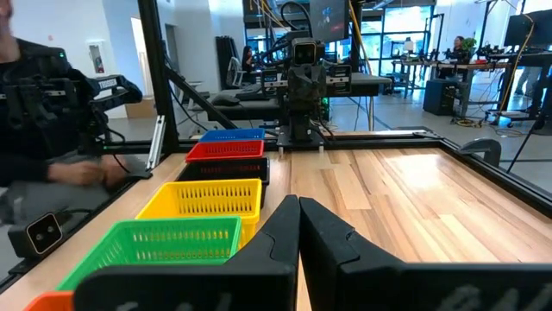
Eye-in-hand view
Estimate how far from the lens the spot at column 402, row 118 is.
3.7 m
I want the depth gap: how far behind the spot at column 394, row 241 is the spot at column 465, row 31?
3.5 m
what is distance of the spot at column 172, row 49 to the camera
4.5 m
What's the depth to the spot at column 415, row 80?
4.5 m
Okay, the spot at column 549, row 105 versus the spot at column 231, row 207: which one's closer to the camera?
the spot at column 231, row 207
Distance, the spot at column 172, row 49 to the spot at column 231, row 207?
4.7 m
